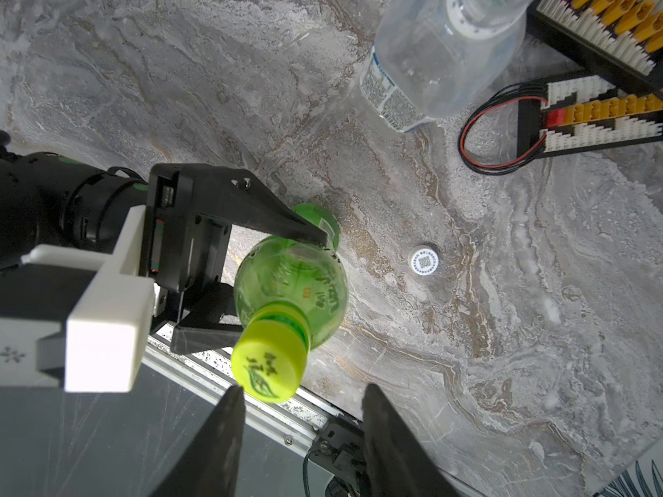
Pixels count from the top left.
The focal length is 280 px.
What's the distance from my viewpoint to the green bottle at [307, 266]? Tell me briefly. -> Somewhere near 15.0 cm.
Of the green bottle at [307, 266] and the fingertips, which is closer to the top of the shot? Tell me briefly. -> The green bottle at [307, 266] is nearer the top of the shot than the fingertips.
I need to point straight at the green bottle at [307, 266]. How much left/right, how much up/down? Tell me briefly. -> Slide 0.0 cm to the right and 1.1 cm up.
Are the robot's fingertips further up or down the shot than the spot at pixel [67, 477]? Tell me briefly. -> The robot's fingertips are further up in the shot.
